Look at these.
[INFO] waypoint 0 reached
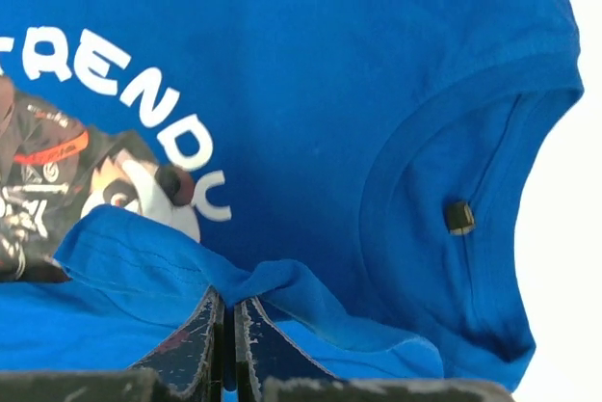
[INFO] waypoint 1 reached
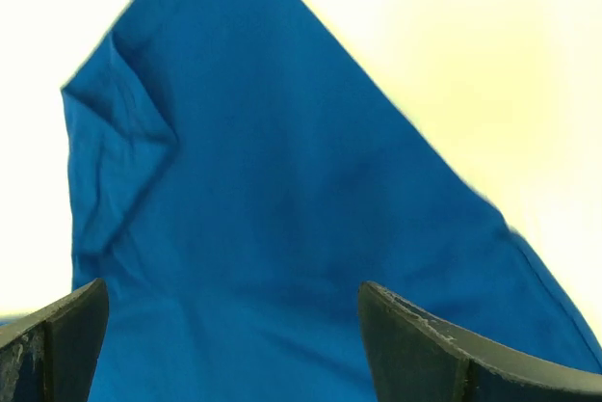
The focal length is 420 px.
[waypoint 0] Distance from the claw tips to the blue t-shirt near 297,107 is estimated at 5 in.
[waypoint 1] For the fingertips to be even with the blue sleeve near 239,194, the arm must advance 3 in.
